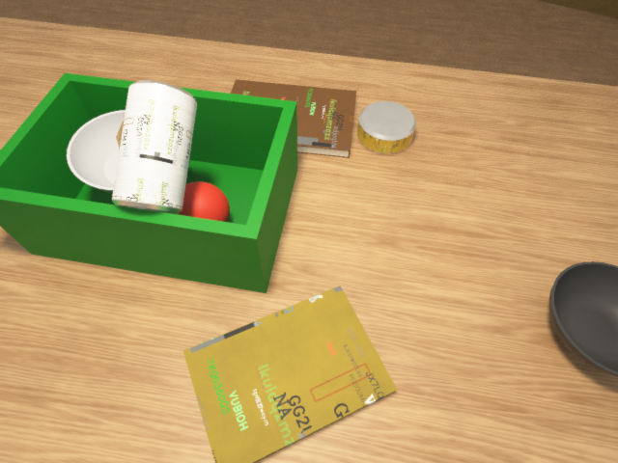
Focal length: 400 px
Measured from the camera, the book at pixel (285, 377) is forty-two centimetres away.
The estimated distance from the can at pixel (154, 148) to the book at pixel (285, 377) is twenty-six centimetres.
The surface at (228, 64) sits seventy-two centimetres from the camera.
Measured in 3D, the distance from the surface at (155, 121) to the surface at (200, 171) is twenty centimetres.
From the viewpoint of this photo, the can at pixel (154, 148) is thirty-eight centimetres away.
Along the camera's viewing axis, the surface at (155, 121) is thirty-eight centimetres out.
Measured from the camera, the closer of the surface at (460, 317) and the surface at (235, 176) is the surface at (460, 317).
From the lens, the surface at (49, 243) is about forty-seven centimetres away.
